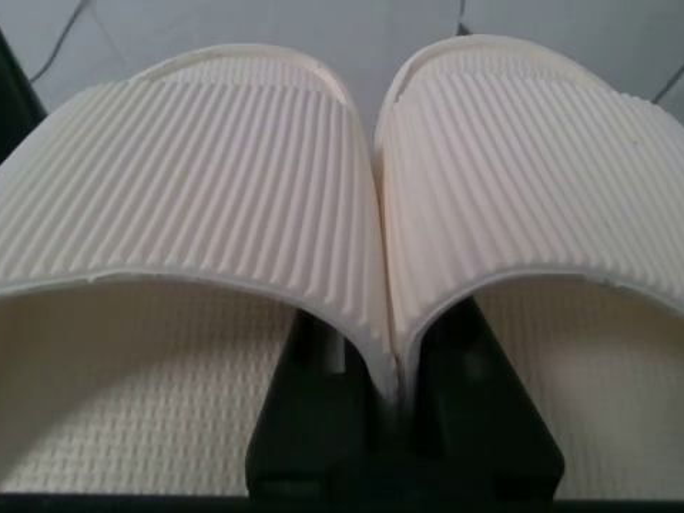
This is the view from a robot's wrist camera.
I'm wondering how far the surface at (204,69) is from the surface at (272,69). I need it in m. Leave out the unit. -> 0.02
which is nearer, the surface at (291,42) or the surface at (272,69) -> surface at (272,69)
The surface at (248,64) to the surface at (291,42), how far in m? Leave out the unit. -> 0.72
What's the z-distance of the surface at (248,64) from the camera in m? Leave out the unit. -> 0.16
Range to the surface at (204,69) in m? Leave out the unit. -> 0.16
